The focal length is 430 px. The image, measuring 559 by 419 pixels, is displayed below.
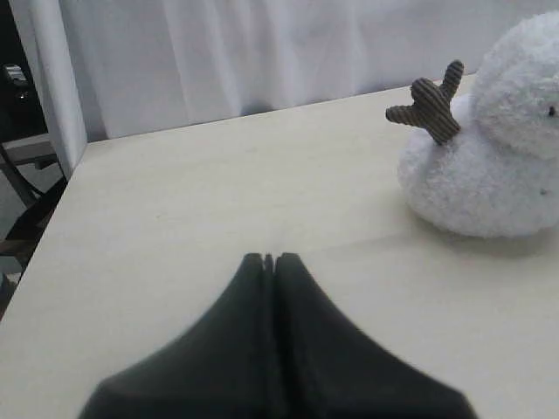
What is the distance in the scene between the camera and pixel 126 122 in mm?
652

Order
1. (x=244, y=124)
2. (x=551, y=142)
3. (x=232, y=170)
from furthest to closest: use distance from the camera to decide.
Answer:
(x=244, y=124)
(x=232, y=170)
(x=551, y=142)

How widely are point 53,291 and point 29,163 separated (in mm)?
434

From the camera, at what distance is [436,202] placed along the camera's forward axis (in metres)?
0.362

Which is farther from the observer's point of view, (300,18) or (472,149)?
(300,18)

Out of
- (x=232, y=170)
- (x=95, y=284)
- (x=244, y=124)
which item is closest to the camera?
(x=95, y=284)

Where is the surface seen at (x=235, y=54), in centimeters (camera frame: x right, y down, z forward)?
(-6.1, -19.6, 62.3)

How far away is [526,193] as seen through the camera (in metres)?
0.329

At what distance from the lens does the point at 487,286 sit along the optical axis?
13.44 inches

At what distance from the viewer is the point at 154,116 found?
65.4 cm

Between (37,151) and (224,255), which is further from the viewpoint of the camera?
(37,151)

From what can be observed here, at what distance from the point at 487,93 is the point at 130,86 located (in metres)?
0.482

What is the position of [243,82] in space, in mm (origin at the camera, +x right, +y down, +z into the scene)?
(-52, -162, 649)

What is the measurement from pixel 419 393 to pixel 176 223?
16.85 inches

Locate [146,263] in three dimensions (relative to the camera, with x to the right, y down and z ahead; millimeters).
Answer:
(-127, 71, 418)

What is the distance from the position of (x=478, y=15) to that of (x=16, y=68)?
710 mm

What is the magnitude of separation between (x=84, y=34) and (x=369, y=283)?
1.581 feet

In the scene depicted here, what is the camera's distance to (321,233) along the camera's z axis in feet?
1.382

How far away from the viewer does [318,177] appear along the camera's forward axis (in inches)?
19.91

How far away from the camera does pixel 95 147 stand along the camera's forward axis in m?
0.652

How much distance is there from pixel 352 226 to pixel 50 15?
43.7 centimetres

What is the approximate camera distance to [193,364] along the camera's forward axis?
0.062m

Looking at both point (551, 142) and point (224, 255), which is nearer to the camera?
point (551, 142)
